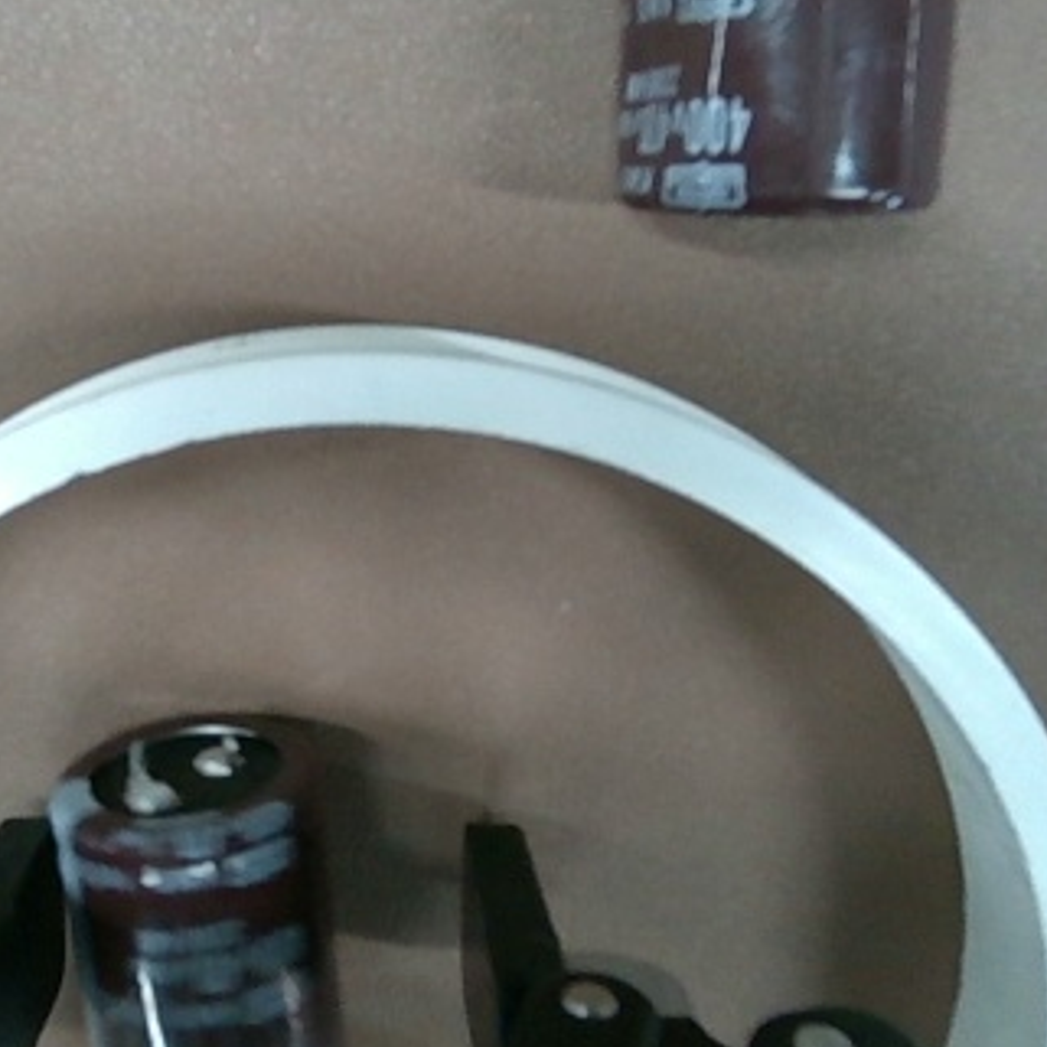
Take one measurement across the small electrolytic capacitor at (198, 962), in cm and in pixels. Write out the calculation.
Real size ≈ 2.8 cm
Endpoints: (80, 983), (331, 940)
Apparent size = √((331 − 80)² + (983 − 940)²) = 255 px
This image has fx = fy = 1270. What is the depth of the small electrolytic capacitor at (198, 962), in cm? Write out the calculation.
Depth = focal length × real size / apparent size = 1270 × 2.8 / 255 = 13.9 cm
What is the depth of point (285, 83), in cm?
13.8
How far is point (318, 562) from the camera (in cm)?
15.0
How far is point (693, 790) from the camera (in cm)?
15.4
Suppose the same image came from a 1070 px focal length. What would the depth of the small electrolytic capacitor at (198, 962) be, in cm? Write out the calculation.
Depth = focal length × real size / apparent size = 1070 × 2.8 / 255 = 11.7 cm
